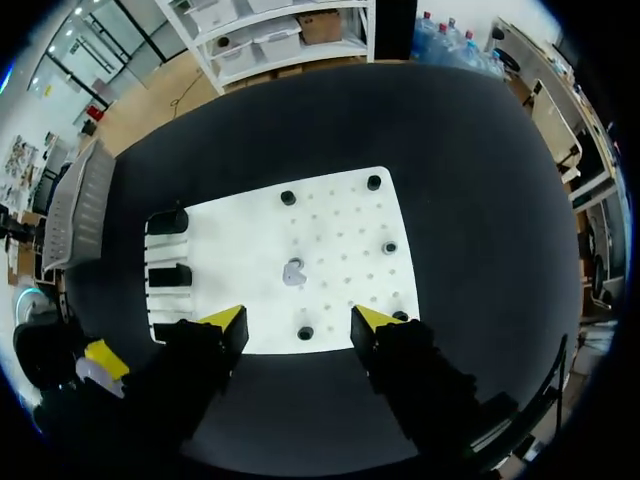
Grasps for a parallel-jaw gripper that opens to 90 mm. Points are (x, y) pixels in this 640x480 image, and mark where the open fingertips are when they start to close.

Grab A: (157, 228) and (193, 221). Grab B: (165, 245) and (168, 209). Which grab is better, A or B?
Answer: B

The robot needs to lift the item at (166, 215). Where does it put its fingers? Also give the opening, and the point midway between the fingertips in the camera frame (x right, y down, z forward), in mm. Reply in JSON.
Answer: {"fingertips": [[172, 245], [174, 206]], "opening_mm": 46, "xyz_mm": [-150, -9, 204]}

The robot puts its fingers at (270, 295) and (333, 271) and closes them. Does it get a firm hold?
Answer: Yes

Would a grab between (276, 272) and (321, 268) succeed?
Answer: Yes

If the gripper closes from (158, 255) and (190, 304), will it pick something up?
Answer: Yes

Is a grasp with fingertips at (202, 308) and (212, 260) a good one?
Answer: No

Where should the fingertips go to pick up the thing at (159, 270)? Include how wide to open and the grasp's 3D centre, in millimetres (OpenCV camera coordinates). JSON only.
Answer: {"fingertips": [[174, 258], [177, 297]], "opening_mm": 42, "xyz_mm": [-140, 47, 190]}

